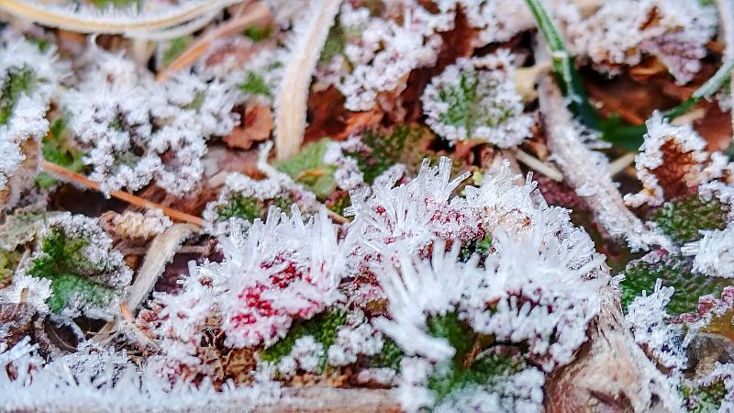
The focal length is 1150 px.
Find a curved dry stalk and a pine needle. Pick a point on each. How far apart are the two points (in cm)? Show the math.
Curved dry stalk: pixel (589, 173), depth: about 14.8 cm
Pine needle: pixel (120, 194), depth: about 14.4 cm
Offset across the image: about 6.0 cm
Depth offset = 14.8 - 14.4 = 0.4 cm
Distance = sqrt(offset across the image^2 + depth offset^2) = sqrt(6.0^2 + 0.4^2) = 6.0 cm
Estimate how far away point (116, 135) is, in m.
0.14
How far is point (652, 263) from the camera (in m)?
0.14
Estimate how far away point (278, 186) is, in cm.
14.3
